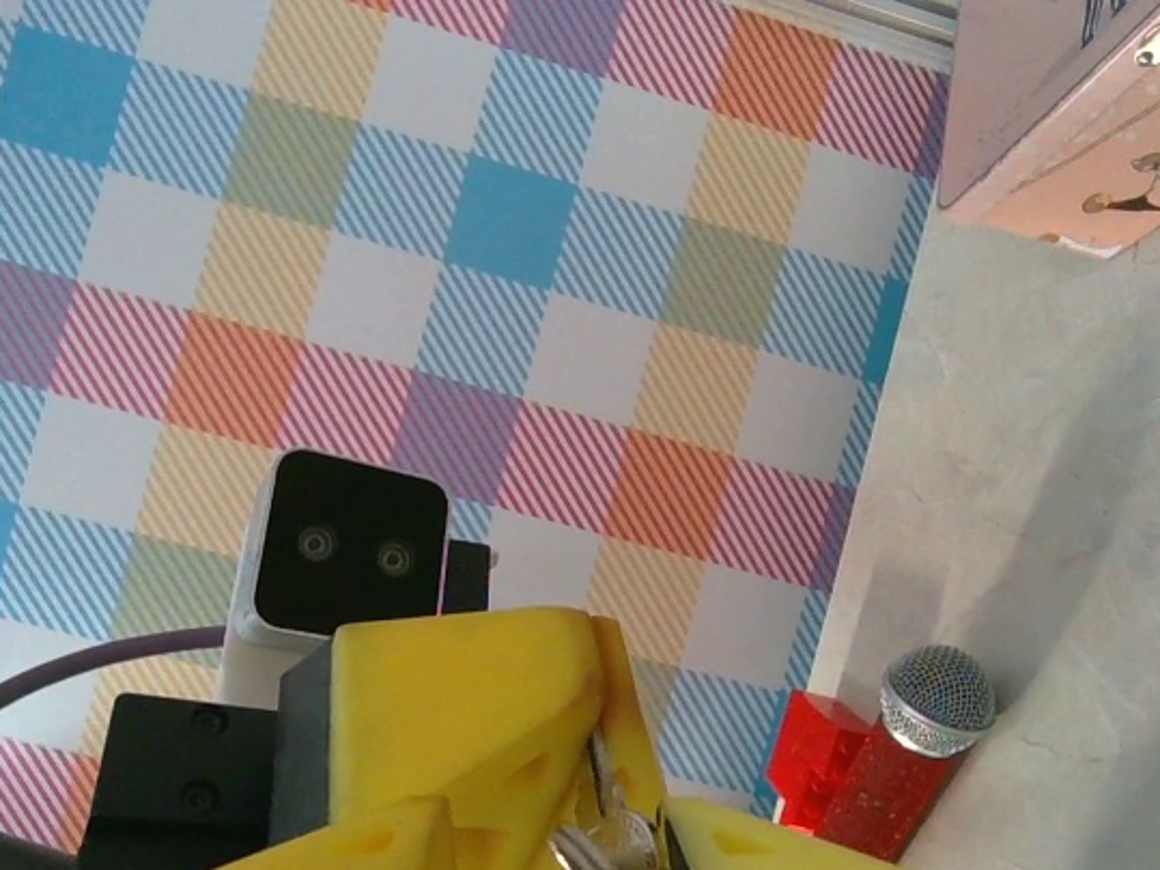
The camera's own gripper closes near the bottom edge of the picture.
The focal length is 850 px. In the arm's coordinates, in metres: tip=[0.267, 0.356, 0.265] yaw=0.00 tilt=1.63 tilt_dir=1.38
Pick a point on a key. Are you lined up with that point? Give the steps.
Key: pixel (603, 866)
Going straight down, the gripper lands at: (573, 844)
Error right in the picture ≈ 0.002 m
Error up in the picture ≈ -0.005 m
Picture right, in the arm's axes = (cos(yaw), sin(yaw)) = (cos(0.00), sin(0.00)) = (1.000, 0.000)
Picture up, in the arm's axes = (-sin(yaw), cos(yaw)) = (0.000, 1.000)
Move = error right × picture right + error up × picture up = 0.002 × (1.000, 0.000) + (-0.005) × (0.000, 1.000) = (0.002, -0.005) m
Target = tip + move = (0.267, 0.356) + (0.002, -0.005) = (0.269, 0.351) m
Distance to move = √(0.002² + (-0.005)²) = 0.005 m
Lined up (within 0.02 m)? 0.005 < 0.02, so yes
